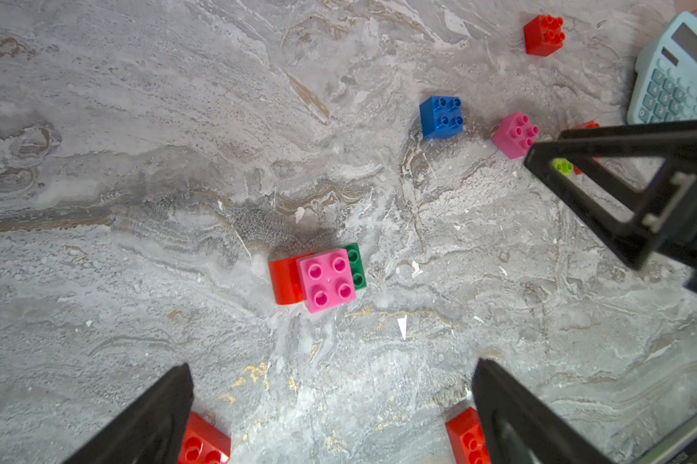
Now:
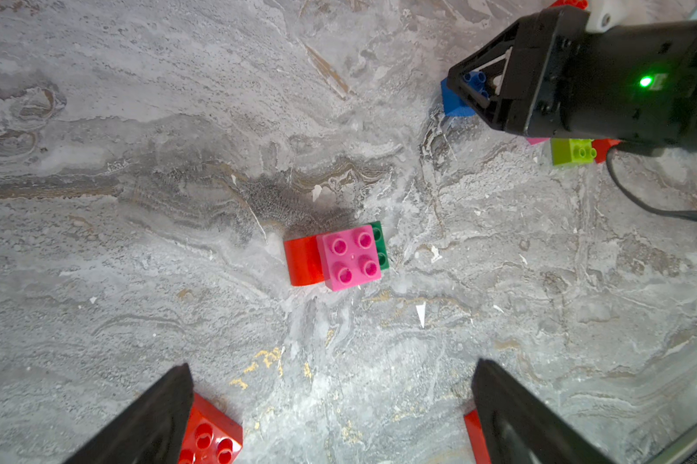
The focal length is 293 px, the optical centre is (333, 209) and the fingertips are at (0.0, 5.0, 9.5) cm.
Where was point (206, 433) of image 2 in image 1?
[195, 446]
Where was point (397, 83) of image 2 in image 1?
[376, 106]
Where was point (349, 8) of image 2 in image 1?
[329, 36]
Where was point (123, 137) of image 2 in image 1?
[114, 169]
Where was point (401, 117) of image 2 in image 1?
[381, 139]
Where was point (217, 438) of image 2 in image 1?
[205, 450]
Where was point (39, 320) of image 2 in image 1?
[39, 343]
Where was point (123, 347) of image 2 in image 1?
[117, 366]
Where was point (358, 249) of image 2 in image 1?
[333, 273]
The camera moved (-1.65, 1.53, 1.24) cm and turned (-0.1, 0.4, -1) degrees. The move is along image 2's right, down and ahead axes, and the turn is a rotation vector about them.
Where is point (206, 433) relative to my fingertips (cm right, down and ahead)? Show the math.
Same point in image 1: (195, 446)
Lens distortion: small
Without the rotation = (195, 446) rotated by (0.1, -0.4, 1) degrees = (189, 443)
Parallax in x = 189 − 206 = -17 px
Pixels from centre = 189 − 333 = -144 px
Depth = (focal length × move right − pixels from centre × move ahead) / parallax = (293 × (-1.65) − (-144) × 1.24) / (-17) = (-483.45 − (-178.56)) / (-17) = -304.89 / (-17) = 17.9 cm
Right of the camera ≈ -7.7 cm
Down from the camera ≈ 12.9 cm
Offset = (right, down, depth) − fingertips = (-7.7, 12.9, 17.9) − (0.0, 5.0, 9.5) = (-7.7, 7.9, 8.4) cm
Between the fingers? no
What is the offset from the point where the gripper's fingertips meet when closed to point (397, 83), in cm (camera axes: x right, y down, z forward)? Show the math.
Same point in image 1: (376, 106)
Lens distortion: small
Without the rotation = (376, 106) rotated by (0.1, -0.4, 1) degrees = (376, 106)
Parallax in y = 106 − 83 = 23 px
Pixels from centre = 106 − 209 = -103 px
Depth = (focal length × move down − pixels from centre × move ahead) / parallax = (293 × 1.53 − (-103) × 1.24) / 23 = (448.29 − (-127.72)) / 23 = 576.01 / 23 = 25.0 cm
Right of the camera ≈ 5.5 cm
Down from the camera ≈ -10.1 cm
Offset = (right, down, depth) − fingertips = (5.5, -10.1, 25.0) − (0.0, 5.0, 9.5) = (5.5, -15.1, 15.5) cm
Between the fingers? no
